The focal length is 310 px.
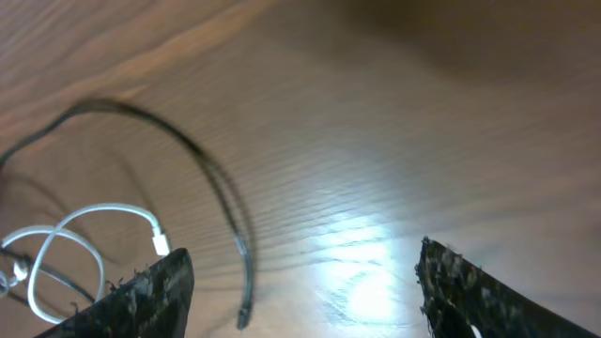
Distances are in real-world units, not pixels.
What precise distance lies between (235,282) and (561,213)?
22.6 cm

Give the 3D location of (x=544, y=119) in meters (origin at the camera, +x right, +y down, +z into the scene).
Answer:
(0.132, -0.026, 0.162)

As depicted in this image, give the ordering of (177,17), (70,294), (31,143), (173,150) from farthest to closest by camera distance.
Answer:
(70,294), (31,143), (173,150), (177,17)

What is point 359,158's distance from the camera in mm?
196

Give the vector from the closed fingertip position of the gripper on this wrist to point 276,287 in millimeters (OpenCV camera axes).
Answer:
(-17, 60, 145)

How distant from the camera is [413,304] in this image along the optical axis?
0.209 meters

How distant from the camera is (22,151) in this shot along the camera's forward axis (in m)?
0.288

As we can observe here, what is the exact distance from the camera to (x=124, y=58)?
0.753 feet

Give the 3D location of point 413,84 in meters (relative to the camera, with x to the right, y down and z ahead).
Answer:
(0.067, -0.049, 0.176)

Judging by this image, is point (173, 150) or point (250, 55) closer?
point (250, 55)

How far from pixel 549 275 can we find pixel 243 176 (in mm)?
203

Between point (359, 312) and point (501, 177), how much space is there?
0.438 feet

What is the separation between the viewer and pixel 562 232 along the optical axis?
6.76 inches

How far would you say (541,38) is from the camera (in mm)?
154

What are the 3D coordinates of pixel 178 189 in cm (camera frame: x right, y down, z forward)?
(-9.5, 1.7, 24.4)

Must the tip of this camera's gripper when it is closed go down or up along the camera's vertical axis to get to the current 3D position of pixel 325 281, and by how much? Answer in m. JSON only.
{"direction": "down", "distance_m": 0.049}

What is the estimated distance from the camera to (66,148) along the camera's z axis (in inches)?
10.62

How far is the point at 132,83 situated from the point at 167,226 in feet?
0.390

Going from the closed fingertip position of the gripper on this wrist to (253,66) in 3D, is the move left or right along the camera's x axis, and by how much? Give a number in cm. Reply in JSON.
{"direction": "left", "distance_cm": 2.9}

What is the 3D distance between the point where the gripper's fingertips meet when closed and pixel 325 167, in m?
0.116

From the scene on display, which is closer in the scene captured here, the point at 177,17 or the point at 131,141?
the point at 177,17

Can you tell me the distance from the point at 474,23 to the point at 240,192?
0.591 ft

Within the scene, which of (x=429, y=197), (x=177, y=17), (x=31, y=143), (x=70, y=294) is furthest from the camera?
(x=70, y=294)

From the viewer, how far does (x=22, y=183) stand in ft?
0.980

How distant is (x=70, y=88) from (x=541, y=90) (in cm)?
33.2

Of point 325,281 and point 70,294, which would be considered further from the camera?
point 70,294

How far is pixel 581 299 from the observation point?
17.7 centimetres
